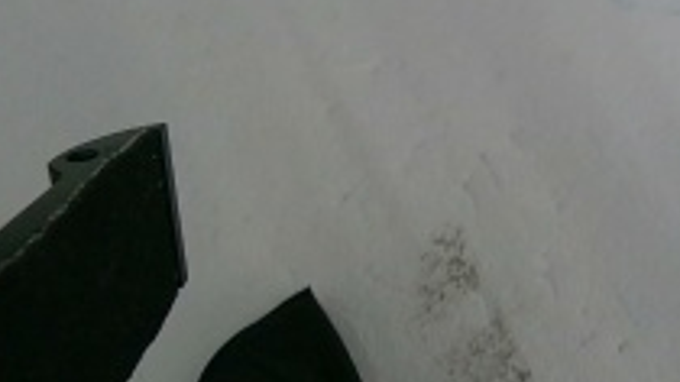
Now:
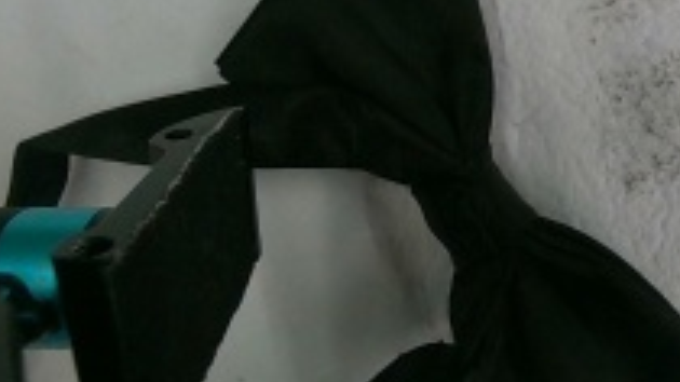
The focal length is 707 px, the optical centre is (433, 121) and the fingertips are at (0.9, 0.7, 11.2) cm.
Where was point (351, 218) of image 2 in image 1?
out of view
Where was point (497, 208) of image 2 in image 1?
out of view
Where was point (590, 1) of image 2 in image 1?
[416, 312]
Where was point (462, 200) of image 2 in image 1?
out of view
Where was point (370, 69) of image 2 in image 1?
out of view
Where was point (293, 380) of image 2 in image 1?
out of view
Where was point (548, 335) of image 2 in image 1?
out of view
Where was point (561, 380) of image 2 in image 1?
out of view
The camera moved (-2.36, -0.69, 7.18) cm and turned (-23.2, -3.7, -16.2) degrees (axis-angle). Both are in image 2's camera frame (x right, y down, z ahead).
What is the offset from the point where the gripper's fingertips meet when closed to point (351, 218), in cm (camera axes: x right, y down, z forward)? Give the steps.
Match in image 1: out of view, so can't triangulate
Depth by eye: about 12.8 cm
Right of the camera = (x - centre x) * depth / focal length = (351 - 433) * 12.8 / 707 = -1.5 cm
Down from the camera = (y - centre y) * depth / focal length = (218 - 121) * 12.8 / 707 = 1.8 cm
Offset = (right, down, depth) - fingertips = (-1.5, 1.8, 12.8) - (0.9, 0.7, 11.2) = (-2.4, 1.1, 1.6) cm
Between the fingers? maybe
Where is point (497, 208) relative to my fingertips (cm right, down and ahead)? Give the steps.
Match in image 1: out of view, so can't triangulate
Depth by eye: about 10.6 cm
Right of the camera = (x - centre x) * depth / focal length = (497 - 433) * 10.6 / 707 = 1.0 cm
Down from the camera = (y - centre y) * depth / focal length = (208 - 121) * 10.6 / 707 = 1.3 cm
Offset = (right, down, depth) - fingertips = (1.0, 1.3, 10.6) - (0.9, 0.7, 11.2) = (0.1, 0.6, -0.6) cm
Between the fingers? yes
